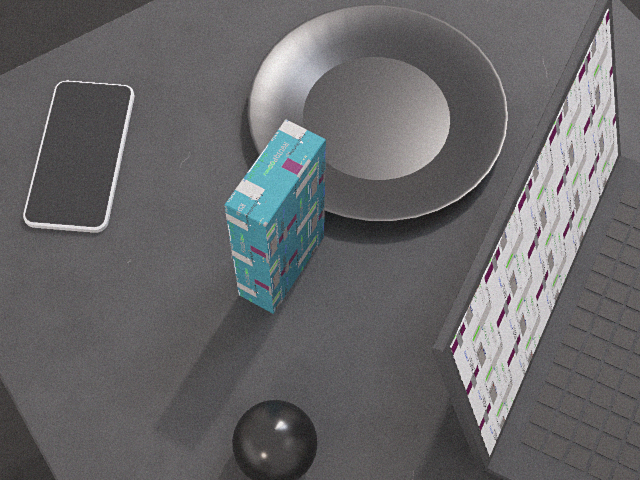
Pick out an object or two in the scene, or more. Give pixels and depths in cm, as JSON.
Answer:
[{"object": "plate", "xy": [384, 108], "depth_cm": 97.9}, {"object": "phone", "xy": [79, 157], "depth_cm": 94.7}]

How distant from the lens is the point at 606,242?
2.969 ft

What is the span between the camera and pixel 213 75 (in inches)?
39.38

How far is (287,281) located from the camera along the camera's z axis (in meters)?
0.875

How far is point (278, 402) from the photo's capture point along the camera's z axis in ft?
2.607

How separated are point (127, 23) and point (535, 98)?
0.412 metres

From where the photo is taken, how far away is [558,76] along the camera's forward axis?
39.45 inches

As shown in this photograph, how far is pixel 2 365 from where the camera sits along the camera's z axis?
86.3cm

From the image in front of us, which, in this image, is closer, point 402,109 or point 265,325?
point 265,325

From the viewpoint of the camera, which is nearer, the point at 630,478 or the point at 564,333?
the point at 630,478

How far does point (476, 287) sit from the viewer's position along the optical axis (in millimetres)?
682

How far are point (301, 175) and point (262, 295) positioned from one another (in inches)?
5.62

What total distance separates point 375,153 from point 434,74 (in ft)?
0.352

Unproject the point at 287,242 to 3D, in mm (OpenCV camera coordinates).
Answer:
(-26, 2, 815)

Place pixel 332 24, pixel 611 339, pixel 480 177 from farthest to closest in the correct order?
pixel 332 24 → pixel 480 177 → pixel 611 339

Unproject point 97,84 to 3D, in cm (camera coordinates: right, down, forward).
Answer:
(-21.4, -15.0, 98.5)

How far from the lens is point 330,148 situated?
95.8cm

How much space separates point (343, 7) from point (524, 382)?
413mm
